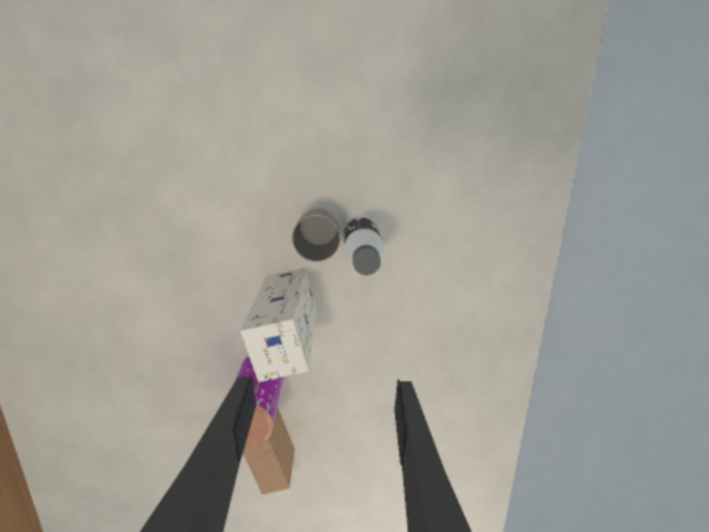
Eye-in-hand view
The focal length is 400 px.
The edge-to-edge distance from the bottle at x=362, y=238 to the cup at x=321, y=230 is 0.005 meters.
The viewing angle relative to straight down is 20°.
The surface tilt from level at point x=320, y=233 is 0°.
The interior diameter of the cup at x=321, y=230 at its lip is 0.056 meters.
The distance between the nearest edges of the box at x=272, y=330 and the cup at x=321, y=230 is 0.034 meters.
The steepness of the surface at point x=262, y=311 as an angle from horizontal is 90°.
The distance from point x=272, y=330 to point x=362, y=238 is 0.136 meters.
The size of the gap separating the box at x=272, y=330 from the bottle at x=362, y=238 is 0.069 meters.
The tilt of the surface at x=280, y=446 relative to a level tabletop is 89°.
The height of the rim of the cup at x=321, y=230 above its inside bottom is 0.056 meters.
